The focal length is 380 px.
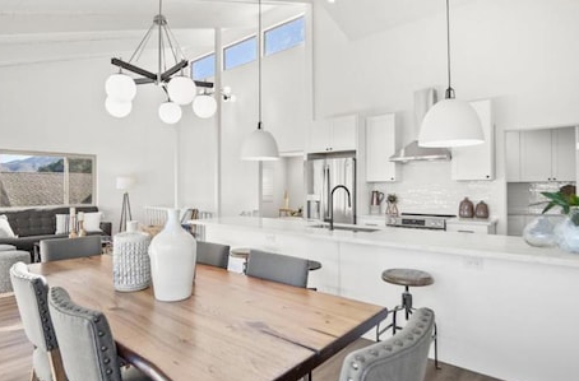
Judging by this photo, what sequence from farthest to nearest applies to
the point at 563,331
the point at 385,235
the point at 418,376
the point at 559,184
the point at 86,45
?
the point at 86,45 > the point at 559,184 > the point at 385,235 > the point at 563,331 > the point at 418,376

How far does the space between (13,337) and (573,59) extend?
20.2 ft

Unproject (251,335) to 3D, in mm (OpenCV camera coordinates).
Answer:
(-144, 540, 1397)

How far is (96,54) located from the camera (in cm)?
624

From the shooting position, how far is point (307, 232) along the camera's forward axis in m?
3.30

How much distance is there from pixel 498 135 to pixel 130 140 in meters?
6.93

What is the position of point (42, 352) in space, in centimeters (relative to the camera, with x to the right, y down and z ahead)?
(-121, 79, 179)

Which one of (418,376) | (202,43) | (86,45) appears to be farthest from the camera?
(202,43)

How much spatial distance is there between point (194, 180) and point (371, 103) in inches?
186

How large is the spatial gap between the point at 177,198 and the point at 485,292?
7447 millimetres

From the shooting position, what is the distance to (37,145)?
6.79m

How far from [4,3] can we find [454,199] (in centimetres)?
568

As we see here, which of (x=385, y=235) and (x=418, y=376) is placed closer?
(x=418, y=376)

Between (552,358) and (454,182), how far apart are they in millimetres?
2960

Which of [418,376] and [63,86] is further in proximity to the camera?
[63,86]

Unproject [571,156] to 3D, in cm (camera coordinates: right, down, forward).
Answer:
(329, -41, 454)

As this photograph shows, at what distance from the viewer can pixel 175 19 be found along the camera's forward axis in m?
5.53

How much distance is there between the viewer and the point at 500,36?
4595 millimetres

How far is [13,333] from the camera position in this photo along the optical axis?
3.30 metres

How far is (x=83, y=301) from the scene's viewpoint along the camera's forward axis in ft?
5.84

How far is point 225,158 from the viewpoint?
318 inches

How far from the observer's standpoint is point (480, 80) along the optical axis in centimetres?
475

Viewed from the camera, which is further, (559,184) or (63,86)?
(63,86)
